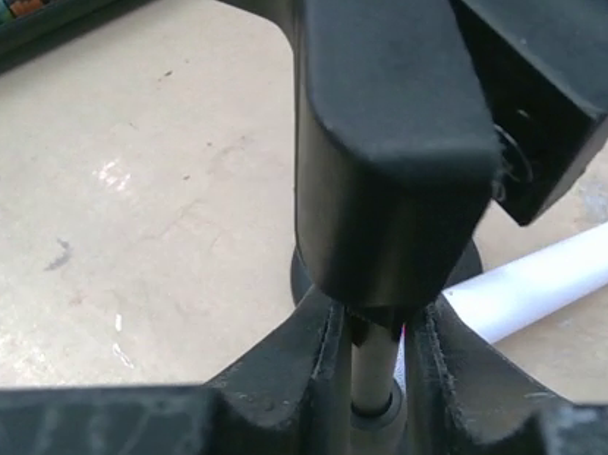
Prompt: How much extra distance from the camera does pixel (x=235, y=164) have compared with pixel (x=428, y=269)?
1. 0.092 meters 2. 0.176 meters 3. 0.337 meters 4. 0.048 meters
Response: 3

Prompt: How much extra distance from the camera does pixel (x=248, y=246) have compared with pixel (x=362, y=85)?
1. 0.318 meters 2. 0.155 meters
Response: 1

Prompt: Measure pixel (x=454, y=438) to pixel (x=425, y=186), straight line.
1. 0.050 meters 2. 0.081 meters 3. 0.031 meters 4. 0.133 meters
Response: 3

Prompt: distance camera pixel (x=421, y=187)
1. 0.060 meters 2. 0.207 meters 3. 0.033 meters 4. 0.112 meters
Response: 1

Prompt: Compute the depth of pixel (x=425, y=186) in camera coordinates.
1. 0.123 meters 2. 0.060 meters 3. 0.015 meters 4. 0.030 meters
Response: 2

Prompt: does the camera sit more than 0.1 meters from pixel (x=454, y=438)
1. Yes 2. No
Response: 2

